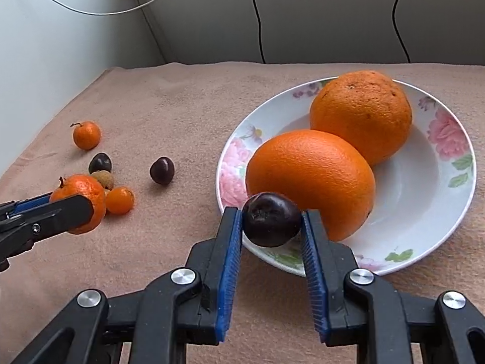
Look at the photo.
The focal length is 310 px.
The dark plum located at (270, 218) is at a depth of 11 centimeters.
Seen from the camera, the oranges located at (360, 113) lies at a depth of 19 centimeters.
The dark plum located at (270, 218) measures 2 centimeters across.
